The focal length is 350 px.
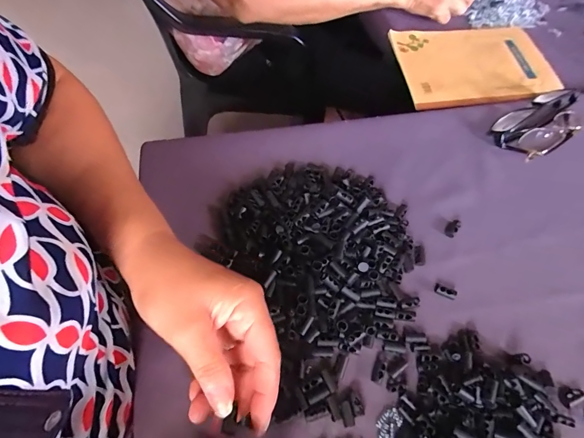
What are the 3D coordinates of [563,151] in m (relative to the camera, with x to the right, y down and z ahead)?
(0.324, -0.081, 0.414)

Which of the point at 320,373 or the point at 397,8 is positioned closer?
the point at 320,373

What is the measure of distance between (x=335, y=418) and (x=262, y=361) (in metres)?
0.094

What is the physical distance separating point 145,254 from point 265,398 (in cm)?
12.0

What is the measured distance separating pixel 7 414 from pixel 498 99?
55.4 cm

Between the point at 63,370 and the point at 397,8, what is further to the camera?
the point at 397,8

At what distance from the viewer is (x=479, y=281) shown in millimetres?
334

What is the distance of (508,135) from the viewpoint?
40.6 cm

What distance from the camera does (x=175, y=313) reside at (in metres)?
0.211

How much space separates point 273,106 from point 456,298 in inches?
20.82

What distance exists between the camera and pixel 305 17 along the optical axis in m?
0.514

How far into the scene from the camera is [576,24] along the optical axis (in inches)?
22.67

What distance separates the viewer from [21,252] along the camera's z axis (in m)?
0.175

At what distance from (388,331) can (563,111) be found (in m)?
0.364

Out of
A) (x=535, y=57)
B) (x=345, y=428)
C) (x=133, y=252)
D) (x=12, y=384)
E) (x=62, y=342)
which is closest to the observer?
(x=12, y=384)

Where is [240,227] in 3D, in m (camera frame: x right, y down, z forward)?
(-0.050, 0.009, 0.336)

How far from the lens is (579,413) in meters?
0.279

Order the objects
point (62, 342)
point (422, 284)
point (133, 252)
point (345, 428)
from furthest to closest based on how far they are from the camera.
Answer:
point (422, 284) → point (345, 428) → point (133, 252) → point (62, 342)

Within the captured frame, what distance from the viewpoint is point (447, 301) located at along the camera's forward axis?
321 mm

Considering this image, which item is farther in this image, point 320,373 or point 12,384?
point 320,373

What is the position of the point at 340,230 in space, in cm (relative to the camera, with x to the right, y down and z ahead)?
(4.6, 1.1, 33.0)

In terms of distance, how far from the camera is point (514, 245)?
0.353 m

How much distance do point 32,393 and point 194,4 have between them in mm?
614
